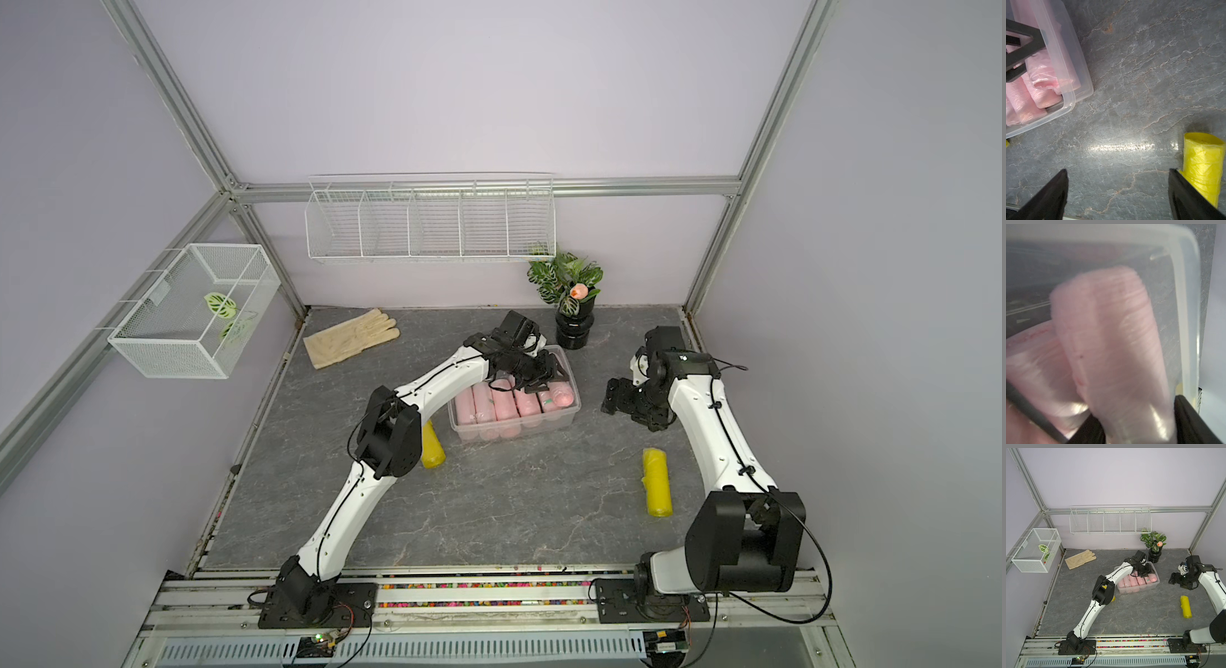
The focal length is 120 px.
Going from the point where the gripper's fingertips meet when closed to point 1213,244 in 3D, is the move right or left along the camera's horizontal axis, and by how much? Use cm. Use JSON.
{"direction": "right", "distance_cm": 24.0}

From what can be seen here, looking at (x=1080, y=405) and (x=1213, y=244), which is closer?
(x=1080, y=405)

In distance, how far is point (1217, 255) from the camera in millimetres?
289

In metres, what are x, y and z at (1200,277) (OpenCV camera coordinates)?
(0.206, -0.130, 0.266)

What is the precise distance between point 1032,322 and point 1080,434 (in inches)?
3.06

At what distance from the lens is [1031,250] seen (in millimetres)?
94

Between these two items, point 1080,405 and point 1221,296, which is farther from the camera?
point 1221,296

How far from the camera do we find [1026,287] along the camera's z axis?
0.318ft

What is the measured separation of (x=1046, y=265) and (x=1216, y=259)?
1.342 ft

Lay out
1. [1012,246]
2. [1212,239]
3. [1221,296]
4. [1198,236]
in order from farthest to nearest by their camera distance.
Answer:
[1221,296] > [1212,239] > [1198,236] > [1012,246]

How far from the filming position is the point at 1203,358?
426 millimetres

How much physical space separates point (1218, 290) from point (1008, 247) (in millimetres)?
435

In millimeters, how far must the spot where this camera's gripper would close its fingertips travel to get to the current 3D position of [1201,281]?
323

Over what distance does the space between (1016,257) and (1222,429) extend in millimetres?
809

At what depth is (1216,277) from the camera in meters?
0.306

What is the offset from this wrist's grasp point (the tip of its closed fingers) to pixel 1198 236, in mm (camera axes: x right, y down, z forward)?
(148, -237, 129)

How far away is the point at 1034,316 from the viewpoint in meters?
0.103

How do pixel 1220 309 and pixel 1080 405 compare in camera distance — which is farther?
pixel 1220 309

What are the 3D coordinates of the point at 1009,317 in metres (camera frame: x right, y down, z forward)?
(-0.067, -0.010, 0.096)

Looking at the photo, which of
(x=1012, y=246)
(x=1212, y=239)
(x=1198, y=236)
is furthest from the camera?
(x=1212, y=239)

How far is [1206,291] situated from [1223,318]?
0.345 ft

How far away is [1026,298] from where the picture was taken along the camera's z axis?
98 mm

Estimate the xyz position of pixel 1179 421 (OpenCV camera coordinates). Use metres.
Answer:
(0.041, 0.053, 0.074)

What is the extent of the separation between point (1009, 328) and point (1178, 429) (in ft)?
0.412

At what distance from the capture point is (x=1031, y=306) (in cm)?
10.1

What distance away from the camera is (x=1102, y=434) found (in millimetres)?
74
